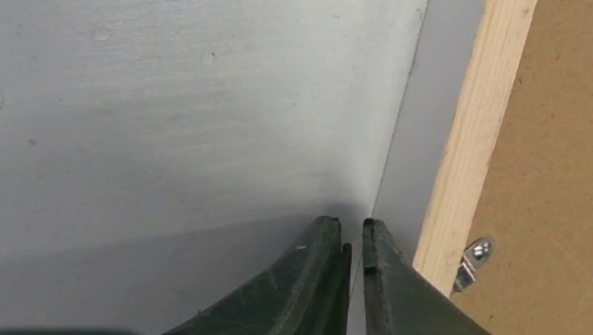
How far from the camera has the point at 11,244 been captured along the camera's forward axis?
0.400 ft

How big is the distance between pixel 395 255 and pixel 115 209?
5.8 cm

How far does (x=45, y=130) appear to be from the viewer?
0.118 metres

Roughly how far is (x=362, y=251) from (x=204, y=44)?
0.189 feet

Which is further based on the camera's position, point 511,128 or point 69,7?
point 511,128

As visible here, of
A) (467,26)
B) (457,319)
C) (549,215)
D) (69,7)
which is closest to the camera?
(457,319)

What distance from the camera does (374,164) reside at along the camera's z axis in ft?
0.495

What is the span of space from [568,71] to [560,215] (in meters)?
0.041

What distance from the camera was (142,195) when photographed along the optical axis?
0.129m

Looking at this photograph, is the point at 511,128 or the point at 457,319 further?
the point at 511,128

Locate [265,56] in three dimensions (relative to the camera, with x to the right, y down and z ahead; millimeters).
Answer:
(-6, -24, 131)

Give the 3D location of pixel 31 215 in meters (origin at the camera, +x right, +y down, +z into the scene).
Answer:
(-0.050, 0.009, 0.122)

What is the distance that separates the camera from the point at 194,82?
0.127 metres

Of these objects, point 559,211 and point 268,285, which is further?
point 559,211

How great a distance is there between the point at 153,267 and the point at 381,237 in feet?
0.165

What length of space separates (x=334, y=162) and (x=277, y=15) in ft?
0.124

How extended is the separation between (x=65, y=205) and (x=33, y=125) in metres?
0.017

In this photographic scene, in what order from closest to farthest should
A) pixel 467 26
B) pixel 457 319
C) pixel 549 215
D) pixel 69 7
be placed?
pixel 457 319
pixel 69 7
pixel 467 26
pixel 549 215

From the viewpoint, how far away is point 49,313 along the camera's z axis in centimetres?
12.9

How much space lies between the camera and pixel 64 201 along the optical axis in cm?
12.3

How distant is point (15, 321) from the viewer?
12.7cm

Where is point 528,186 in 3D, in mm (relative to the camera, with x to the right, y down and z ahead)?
(64, 5, 159)

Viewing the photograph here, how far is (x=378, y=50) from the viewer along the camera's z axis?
5.58 inches
